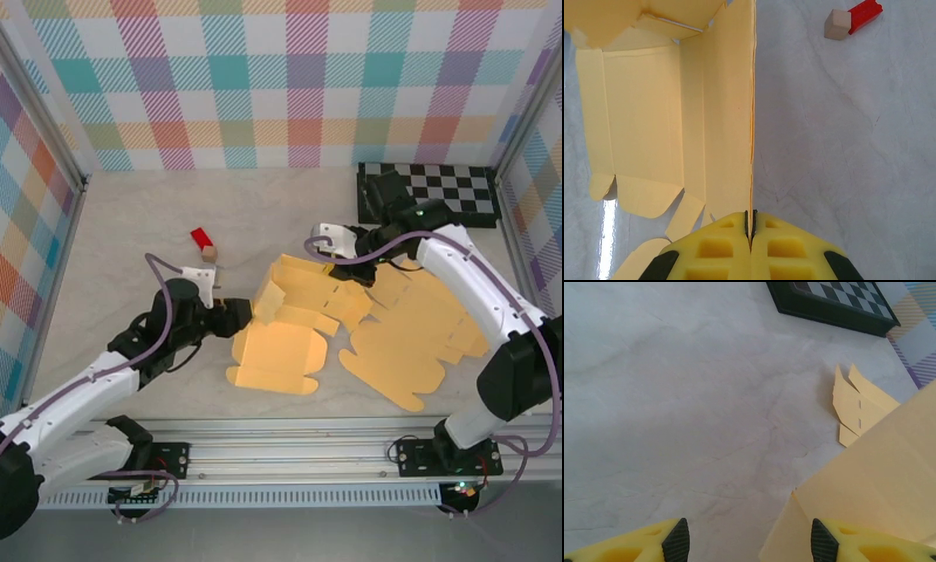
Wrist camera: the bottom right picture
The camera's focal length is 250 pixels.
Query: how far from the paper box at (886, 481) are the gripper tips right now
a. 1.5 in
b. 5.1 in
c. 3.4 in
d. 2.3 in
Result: d. 2.3 in
